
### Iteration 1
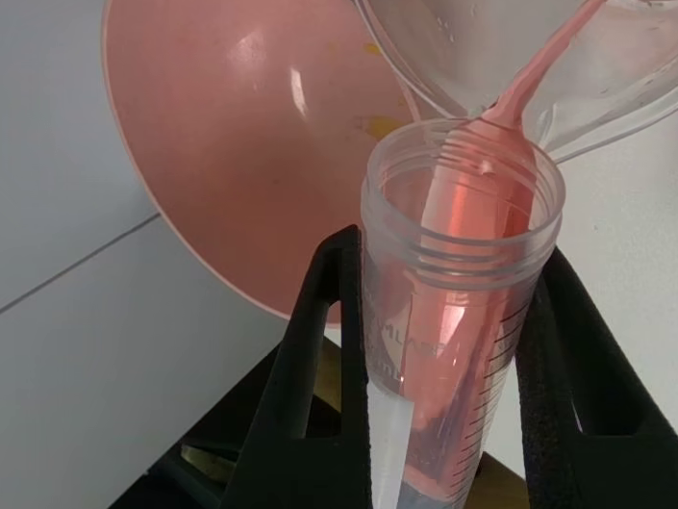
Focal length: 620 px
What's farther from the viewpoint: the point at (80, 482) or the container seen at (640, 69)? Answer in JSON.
{"answer": "point at (80, 482)"}
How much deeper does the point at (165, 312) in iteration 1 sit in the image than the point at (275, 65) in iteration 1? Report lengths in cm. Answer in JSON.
{"answer_cm": 27.2}

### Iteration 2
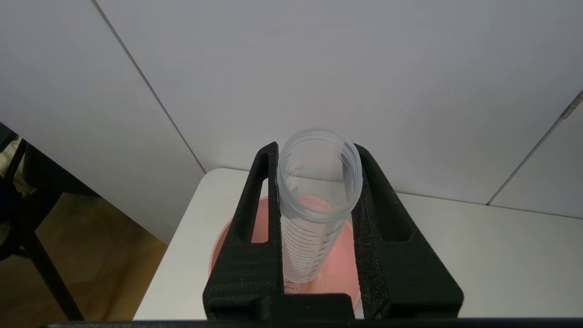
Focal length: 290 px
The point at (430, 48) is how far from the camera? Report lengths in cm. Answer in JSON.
{"answer_cm": 21.9}
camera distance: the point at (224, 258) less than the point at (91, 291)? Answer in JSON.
{"answer": true}
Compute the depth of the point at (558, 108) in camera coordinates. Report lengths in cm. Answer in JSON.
{"answer_cm": 23.4}
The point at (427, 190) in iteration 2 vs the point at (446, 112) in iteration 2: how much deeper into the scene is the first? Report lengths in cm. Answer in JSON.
{"answer_cm": 10.6}
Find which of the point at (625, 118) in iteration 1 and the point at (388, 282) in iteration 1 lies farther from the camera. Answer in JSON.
{"answer": "point at (625, 118) in iteration 1"}
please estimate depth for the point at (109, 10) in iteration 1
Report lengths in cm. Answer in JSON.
{"answer_cm": 23.0}
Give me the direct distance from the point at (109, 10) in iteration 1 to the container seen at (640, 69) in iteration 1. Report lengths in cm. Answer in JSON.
{"answer_cm": 18.8}
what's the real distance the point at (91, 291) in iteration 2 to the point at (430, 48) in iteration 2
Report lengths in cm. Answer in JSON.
{"answer_cm": 148.9}
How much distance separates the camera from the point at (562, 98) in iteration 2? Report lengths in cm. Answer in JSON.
{"answer_cm": 22.6}
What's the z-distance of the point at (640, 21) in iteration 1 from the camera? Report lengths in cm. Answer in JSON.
{"answer_cm": 19.3}
